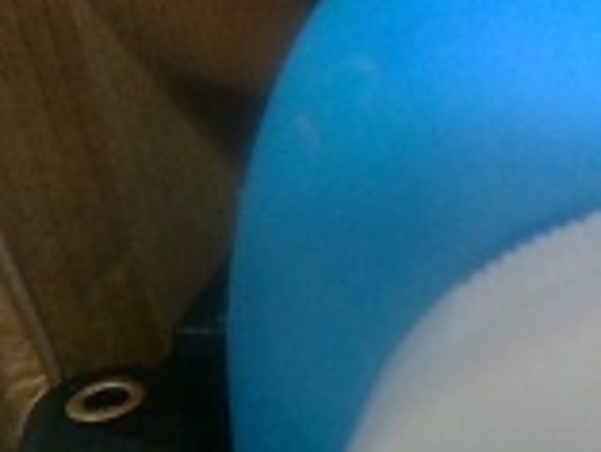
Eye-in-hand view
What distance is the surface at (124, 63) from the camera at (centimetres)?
9 centimetres
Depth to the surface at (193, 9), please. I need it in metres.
0.10 metres
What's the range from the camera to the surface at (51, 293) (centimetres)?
7 centimetres
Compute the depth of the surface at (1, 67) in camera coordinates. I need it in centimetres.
7 centimetres
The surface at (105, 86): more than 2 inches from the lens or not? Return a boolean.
true
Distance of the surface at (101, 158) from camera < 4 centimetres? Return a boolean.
false
